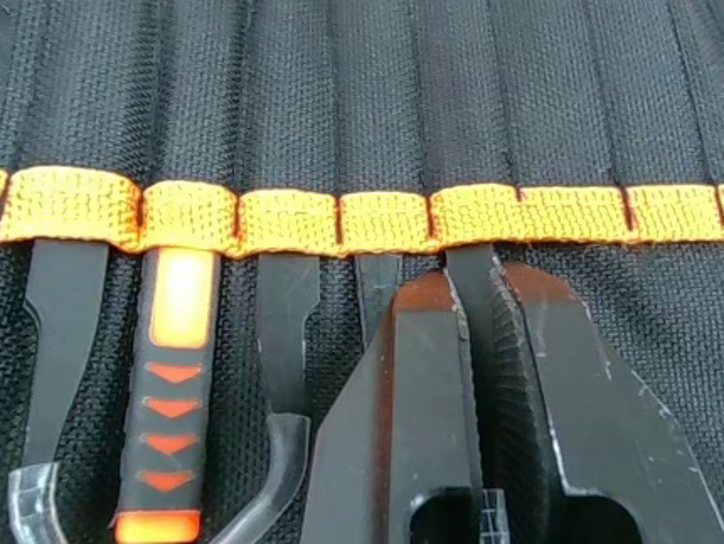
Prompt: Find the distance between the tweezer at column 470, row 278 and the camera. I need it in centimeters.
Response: I'd say 10cm.

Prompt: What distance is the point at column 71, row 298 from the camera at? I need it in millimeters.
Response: The camera is 93mm from the point at column 71, row 298.

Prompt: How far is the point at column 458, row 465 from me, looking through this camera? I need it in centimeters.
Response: It's roughly 6cm from the lens.

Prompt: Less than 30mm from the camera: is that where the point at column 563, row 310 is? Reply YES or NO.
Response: NO

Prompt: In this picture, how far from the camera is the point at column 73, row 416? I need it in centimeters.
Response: Around 9cm.

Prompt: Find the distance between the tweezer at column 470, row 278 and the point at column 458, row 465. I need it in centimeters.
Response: Somewhere around 4cm.

